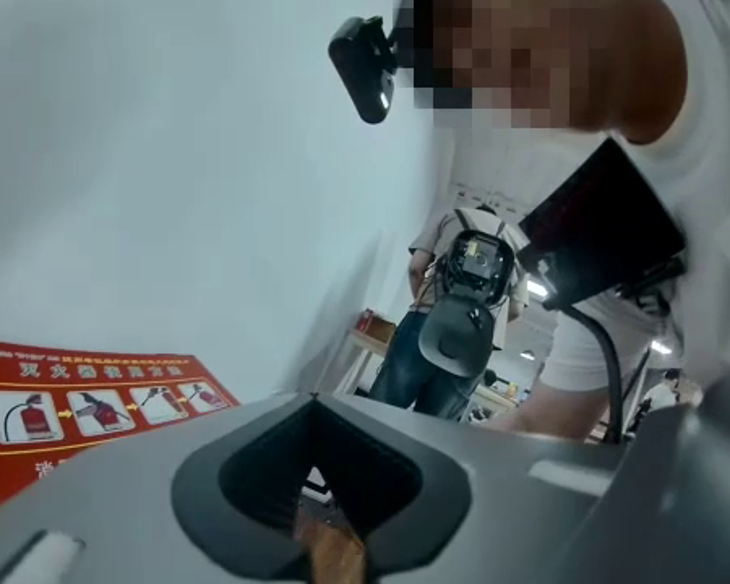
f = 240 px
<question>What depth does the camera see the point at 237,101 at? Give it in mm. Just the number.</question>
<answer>287</answer>
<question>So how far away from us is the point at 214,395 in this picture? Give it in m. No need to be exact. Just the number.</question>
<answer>0.31</answer>
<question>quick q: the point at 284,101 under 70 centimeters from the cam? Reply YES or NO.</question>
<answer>YES</answer>
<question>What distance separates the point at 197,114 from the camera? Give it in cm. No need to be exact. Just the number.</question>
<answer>24</answer>
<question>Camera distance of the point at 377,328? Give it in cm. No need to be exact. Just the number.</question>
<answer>152</answer>
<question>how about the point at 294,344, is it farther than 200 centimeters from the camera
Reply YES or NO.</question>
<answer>NO</answer>
